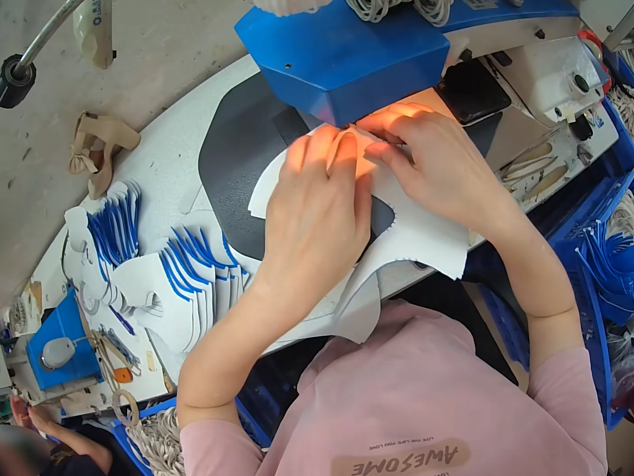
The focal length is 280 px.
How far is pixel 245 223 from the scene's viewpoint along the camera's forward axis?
249 mm

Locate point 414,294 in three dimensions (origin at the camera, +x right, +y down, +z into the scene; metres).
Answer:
(0.189, 0.109, 0.500)

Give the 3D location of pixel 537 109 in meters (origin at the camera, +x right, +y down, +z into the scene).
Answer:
(0.232, -0.138, 0.196)

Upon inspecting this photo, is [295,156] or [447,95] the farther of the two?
[447,95]

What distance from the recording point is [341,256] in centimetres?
19.2

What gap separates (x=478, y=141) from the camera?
222 millimetres

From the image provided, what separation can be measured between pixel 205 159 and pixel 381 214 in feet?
0.606

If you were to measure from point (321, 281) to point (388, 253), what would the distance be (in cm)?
5.8

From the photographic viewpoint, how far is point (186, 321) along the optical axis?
0.394 meters

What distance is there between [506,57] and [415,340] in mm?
368

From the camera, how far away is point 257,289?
0.646 feet

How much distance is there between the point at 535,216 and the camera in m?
0.710

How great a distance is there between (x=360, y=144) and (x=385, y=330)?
30.9 centimetres

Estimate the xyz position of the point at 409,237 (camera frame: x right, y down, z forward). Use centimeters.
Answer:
(7.3, -0.1, 21.0)

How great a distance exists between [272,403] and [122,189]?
0.670m

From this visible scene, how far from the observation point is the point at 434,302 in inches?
19.68

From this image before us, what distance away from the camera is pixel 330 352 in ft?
1.385

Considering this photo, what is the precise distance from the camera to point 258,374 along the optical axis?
2.381 feet

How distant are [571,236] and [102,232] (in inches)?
38.96

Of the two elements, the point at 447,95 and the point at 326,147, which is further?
the point at 447,95
